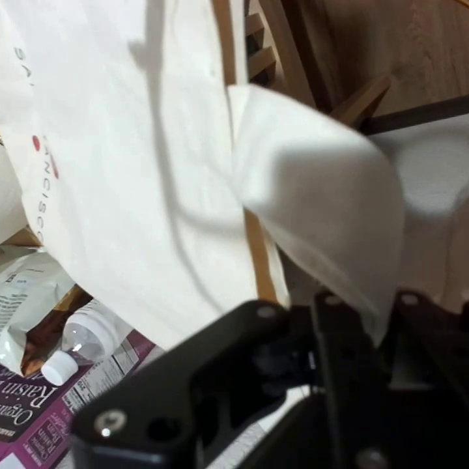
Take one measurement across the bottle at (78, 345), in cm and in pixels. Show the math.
Real size ≈ 5.2 cm
Edge pixels: (63, 333), (99, 361)
Size in pixels = √((99 − 63)² + (361 − 333)²) = 46 px
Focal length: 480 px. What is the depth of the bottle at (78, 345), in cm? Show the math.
Distance from the camera = focal length × real size / size in pixels = 480 × 5.2 / 46 = 54.3 cm
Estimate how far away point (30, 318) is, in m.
0.586
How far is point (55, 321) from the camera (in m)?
0.598
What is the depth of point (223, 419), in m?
0.107
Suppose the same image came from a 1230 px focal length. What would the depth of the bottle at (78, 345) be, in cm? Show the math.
Distance from the camera = focal length × real size / size in pixels = 1230 × 5.2 / 46 = 139.0 cm
